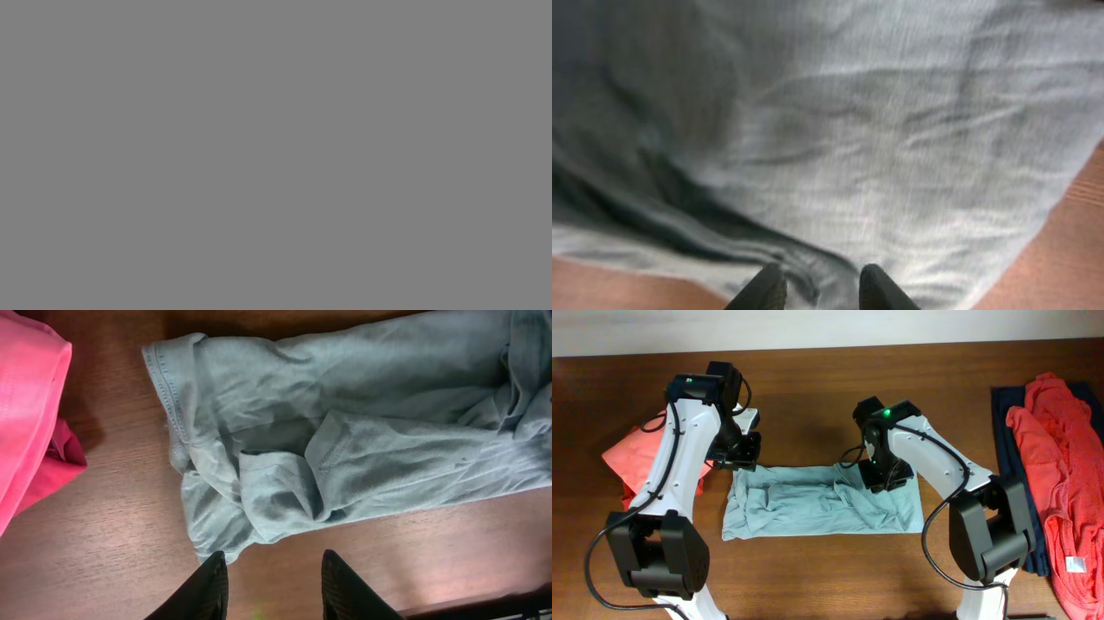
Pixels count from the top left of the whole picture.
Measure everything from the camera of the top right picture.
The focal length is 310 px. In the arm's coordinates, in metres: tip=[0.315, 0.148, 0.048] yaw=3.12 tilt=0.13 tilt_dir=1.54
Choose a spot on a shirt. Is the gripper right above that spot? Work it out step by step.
Shirt: at (900, 139)
Going straight down, the gripper lands at: (821, 173)
Gap right in the picture ≈ 0.035 m
Gap up in the picture ≈ 0.019 m
Picture right, in the arm's axes = (cos(yaw), sin(yaw)) = (cos(3.12), sin(3.12)) = (-1.000, 0.022)
Picture up, in the arm's axes = (-sin(yaw), cos(yaw)) = (-0.022, -1.000)
Move = gap right × picture right + gap up × picture up = 0.035 × (-1.000, 0.022) + 0.019 × (-0.022, -1.000) = (-0.035, -0.018) m
Goal = tip + move = (0.315, 0.148) + (-0.035, -0.018) = (0.280, 0.130) m
Length of the move = √((-0.035)² + (-0.018)²) = 0.039 m
Lined up (within 0.02 m)? 0.039 ≥ 0.02, so no
